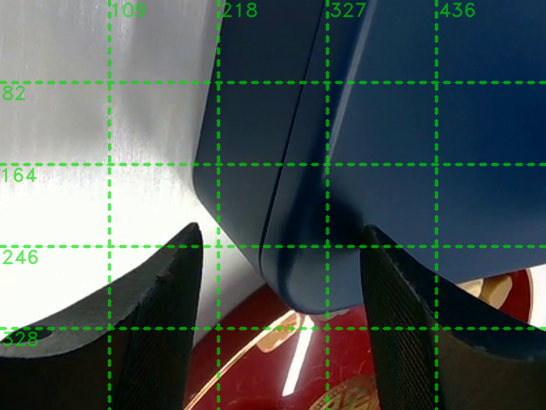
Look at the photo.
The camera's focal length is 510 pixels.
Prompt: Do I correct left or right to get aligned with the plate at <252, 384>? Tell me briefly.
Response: Easy: left.

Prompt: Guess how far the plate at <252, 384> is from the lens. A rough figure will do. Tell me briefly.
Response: Somewhere near 25 centimeters.

